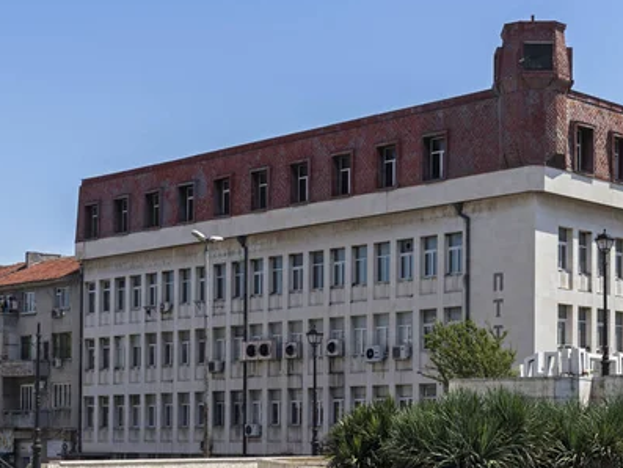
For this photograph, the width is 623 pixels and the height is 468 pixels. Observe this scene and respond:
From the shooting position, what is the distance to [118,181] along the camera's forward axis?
75460mm

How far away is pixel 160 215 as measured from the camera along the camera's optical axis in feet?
238

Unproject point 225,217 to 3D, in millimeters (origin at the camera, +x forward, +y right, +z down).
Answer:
(68659, -3991, -762)

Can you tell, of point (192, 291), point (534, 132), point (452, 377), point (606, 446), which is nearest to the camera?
point (606, 446)

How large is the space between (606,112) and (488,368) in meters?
15.9

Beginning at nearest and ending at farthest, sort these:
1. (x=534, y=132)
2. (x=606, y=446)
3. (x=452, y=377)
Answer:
1. (x=606, y=446)
2. (x=452, y=377)
3. (x=534, y=132)

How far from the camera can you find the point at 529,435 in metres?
26.5

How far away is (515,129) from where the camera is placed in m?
55.8

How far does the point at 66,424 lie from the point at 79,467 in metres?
40.3

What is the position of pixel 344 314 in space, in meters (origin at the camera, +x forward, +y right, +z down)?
(63.51, 1.41, 3.46)

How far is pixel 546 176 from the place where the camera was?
5538 cm

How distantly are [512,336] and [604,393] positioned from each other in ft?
56.8

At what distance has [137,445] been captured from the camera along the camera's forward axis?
73074 millimetres

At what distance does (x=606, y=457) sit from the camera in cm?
2653

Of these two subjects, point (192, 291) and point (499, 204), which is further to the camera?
point (192, 291)

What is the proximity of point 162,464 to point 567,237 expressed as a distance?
75.5 ft

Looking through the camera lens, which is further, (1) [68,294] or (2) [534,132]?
(1) [68,294]

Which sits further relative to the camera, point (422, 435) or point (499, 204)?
point (499, 204)

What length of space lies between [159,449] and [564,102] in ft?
91.3

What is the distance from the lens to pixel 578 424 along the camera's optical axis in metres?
26.9

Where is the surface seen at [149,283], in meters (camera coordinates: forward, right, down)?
(74.19, -8.08, 2.47)

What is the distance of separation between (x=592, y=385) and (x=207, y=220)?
33.4 m

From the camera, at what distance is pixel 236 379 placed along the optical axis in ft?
225
